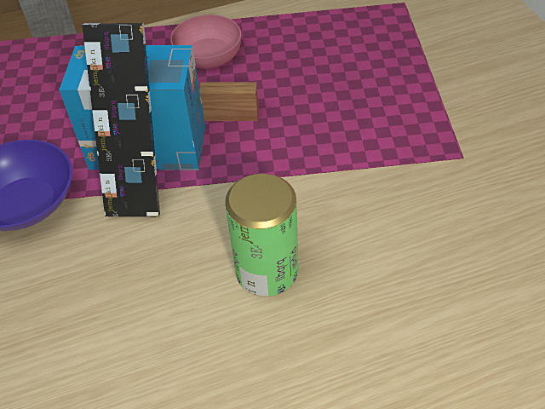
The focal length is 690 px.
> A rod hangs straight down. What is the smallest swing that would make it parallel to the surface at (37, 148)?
Roughly 25 deg
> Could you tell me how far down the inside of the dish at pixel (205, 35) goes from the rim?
Roughly 0.029 m
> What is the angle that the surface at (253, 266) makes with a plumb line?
Roughly 0 deg
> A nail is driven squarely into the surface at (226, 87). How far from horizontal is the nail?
Roughly 90 deg
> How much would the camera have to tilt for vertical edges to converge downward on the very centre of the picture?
Roughly 40 deg
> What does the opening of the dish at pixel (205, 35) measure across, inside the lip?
Roughly 0.093 m
